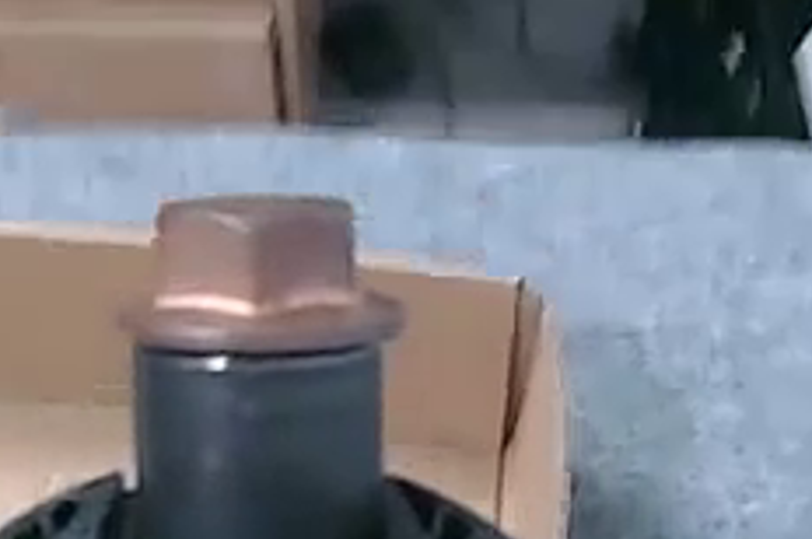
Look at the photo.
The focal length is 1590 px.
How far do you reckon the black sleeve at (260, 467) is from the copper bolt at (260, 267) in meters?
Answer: About 0.015m apart.
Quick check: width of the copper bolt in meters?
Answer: roughly 0.016m
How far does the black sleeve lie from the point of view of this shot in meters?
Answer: It's roughly 0.118m from the lens.
